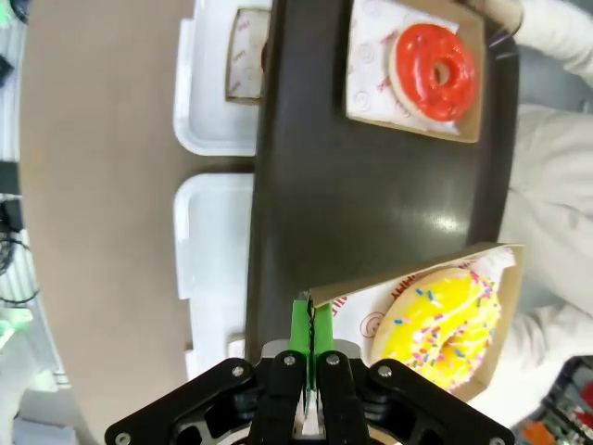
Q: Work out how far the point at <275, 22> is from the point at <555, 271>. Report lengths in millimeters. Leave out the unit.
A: 600
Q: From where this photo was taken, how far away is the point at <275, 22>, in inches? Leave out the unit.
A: 8.9
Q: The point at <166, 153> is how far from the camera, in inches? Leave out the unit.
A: 16.6
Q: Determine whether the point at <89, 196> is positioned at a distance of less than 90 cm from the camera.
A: Yep.
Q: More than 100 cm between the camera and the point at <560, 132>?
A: Nope.
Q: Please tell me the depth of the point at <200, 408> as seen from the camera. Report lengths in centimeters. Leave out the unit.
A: 8.3
